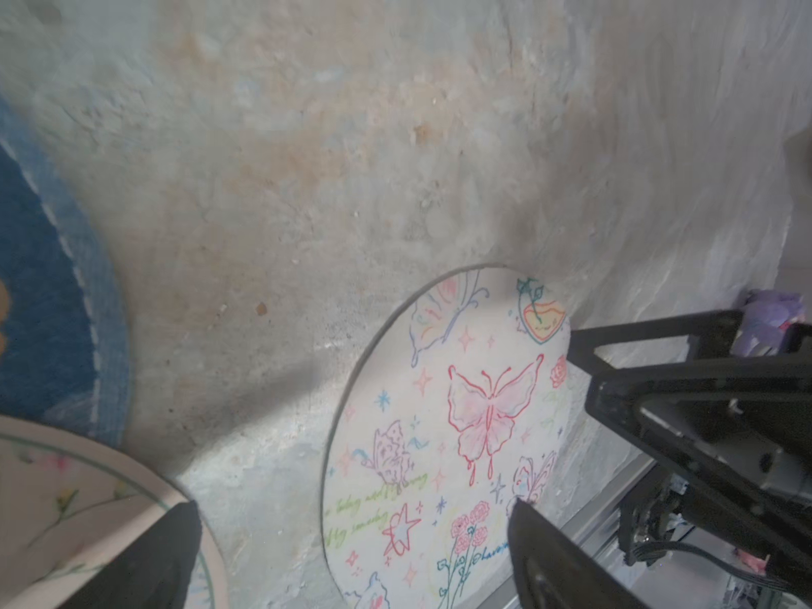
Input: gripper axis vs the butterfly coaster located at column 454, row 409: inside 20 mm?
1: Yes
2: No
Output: 2
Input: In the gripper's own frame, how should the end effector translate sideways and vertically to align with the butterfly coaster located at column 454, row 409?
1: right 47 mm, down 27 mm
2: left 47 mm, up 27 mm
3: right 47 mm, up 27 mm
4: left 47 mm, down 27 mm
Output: 1
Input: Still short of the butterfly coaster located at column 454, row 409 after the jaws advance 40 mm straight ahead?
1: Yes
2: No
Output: 1
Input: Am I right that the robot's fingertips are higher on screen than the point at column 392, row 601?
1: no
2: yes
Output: 2
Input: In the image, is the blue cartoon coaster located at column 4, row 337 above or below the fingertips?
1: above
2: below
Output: 1
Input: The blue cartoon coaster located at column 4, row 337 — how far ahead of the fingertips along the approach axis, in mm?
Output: 8 mm
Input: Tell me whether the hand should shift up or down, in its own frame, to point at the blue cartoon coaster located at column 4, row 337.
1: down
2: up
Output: 2
